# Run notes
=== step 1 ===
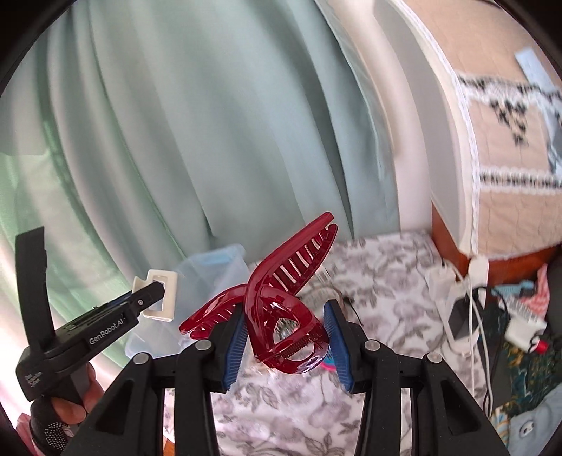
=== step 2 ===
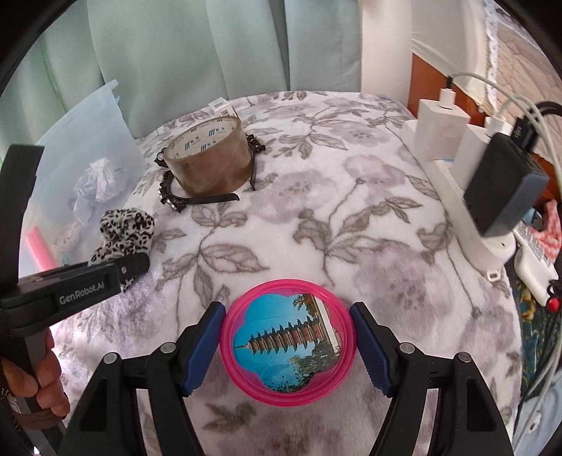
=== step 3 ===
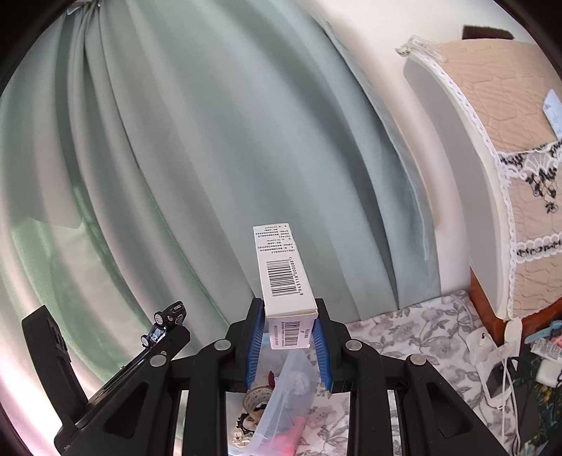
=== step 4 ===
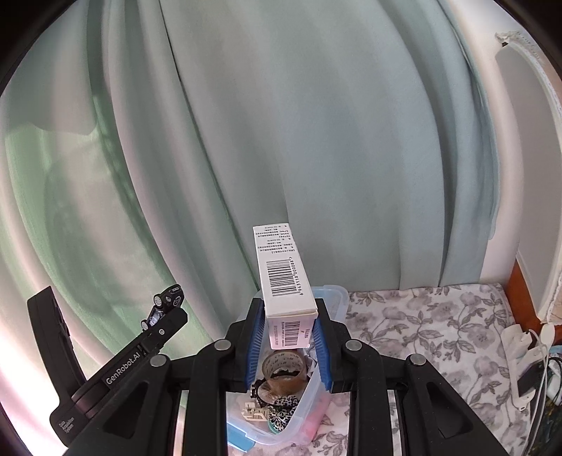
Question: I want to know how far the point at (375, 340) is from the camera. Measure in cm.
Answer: 42.2

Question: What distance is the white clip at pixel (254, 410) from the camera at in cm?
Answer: 33.1

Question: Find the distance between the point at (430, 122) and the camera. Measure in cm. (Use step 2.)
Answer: 12.3

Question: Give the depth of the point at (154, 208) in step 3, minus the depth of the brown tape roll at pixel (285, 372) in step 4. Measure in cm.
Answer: 9.8

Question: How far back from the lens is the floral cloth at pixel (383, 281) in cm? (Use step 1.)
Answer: 42.3

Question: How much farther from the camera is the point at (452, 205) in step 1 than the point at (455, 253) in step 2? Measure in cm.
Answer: 15.4

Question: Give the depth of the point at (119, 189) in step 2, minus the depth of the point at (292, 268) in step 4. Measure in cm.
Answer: 10.5

